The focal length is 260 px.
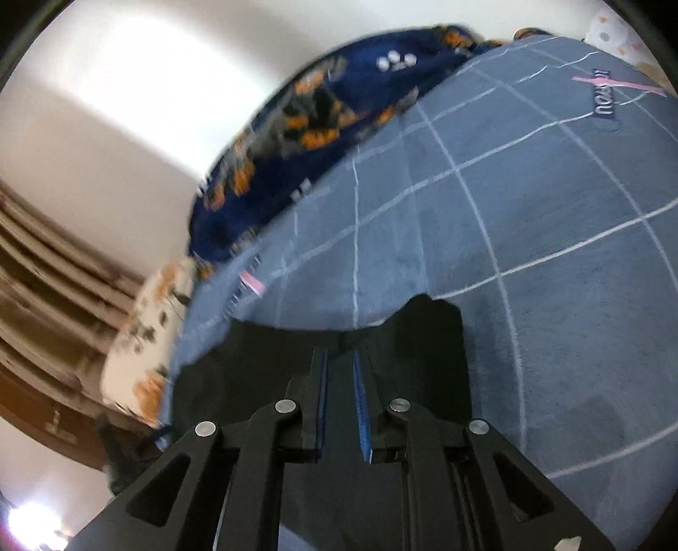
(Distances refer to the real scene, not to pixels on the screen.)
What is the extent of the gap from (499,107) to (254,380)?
0.419 m

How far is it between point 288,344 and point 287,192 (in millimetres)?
278

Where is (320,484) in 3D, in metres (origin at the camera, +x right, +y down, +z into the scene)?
(-0.013, 0.147, 0.154)

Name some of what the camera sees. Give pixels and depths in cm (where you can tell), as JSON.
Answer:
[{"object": "black pants", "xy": [428, 335]}, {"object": "bed cover", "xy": [530, 237], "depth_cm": 14.0}]

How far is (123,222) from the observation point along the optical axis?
2.333 ft

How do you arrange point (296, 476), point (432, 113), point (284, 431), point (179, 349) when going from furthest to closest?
point (179, 349), point (432, 113), point (296, 476), point (284, 431)

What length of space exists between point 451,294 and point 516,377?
73 millimetres

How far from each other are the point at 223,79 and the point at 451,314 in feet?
1.992

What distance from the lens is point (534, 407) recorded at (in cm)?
10.1

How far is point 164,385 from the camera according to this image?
604mm

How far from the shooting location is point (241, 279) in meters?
0.466

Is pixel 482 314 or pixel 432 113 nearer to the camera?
pixel 482 314

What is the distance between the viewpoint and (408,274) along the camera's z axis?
0.203 metres

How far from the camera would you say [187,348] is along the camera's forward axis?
565mm

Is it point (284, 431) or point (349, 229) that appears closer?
point (284, 431)

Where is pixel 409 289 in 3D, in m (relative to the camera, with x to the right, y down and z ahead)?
(0.055, 0.002, 0.197)

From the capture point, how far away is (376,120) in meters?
0.329

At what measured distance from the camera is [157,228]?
755 millimetres
